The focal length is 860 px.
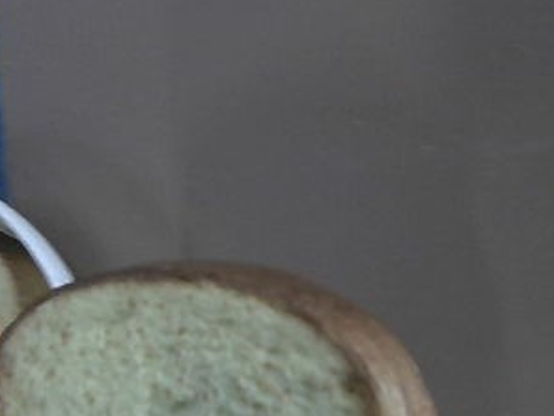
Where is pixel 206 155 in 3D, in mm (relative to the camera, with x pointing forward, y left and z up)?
(322, 26, 19)

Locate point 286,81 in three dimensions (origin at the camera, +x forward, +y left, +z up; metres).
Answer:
(0.301, -0.003, 0.044)

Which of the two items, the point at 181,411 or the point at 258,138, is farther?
the point at 258,138

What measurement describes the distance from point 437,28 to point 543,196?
0.062m

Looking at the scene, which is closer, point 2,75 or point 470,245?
point 470,245

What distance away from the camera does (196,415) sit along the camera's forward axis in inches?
5.69

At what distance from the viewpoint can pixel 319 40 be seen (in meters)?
0.293

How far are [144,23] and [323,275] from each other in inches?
4.77

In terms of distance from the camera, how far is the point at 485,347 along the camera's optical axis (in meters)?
0.266

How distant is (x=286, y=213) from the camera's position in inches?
11.96

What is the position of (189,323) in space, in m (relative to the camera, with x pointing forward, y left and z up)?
(0.144, 0.015, -0.019)

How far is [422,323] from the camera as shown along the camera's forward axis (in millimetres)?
278

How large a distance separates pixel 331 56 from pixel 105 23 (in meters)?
0.104

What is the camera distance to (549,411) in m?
0.256

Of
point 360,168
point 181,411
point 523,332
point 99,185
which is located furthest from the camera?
point 99,185

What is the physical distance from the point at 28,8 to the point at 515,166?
0.220 metres

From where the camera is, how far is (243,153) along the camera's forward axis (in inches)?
12.31

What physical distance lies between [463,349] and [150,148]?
0.144m

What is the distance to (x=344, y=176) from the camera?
0.291m

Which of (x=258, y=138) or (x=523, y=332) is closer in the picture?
(x=523, y=332)

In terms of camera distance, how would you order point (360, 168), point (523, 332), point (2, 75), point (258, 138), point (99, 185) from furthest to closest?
point (2, 75) > point (99, 185) > point (258, 138) > point (360, 168) > point (523, 332)

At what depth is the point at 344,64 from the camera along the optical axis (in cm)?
28.8
